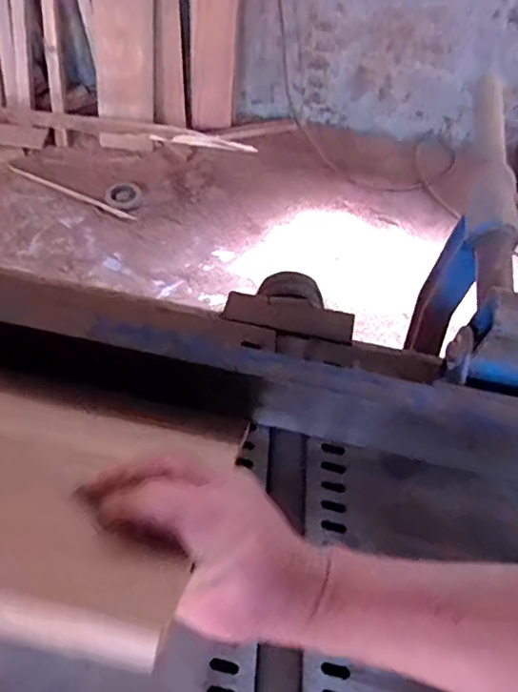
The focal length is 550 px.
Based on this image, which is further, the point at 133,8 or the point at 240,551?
the point at 133,8

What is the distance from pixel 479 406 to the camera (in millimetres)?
502

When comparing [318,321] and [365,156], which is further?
[365,156]

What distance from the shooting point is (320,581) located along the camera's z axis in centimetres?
29.6

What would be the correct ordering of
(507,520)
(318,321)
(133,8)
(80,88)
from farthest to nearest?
(80,88) > (133,8) > (318,321) > (507,520)

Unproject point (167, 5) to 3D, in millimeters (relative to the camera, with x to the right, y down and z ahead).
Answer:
(-276, -1022, 1650)

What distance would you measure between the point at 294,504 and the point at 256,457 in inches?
2.37

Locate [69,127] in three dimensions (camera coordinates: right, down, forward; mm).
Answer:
(-613, -709, 1782)

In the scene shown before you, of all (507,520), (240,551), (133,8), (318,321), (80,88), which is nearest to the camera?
(240,551)

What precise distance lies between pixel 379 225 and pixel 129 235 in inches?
30.82

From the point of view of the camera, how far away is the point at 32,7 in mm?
1702

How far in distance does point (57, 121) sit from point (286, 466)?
1.637 m

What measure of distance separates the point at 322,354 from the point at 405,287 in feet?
3.694

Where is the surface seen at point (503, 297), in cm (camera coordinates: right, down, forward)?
(21.0, -4.1, 47.2)

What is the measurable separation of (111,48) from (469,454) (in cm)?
166.9

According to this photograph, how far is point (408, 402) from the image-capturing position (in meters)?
0.499

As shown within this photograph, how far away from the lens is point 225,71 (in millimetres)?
1795

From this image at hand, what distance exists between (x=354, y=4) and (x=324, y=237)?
0.666 metres

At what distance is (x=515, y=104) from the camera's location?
1.751 metres

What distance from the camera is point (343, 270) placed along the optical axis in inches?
64.88

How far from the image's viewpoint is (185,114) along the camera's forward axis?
1883 millimetres

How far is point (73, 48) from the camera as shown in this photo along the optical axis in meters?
1.869
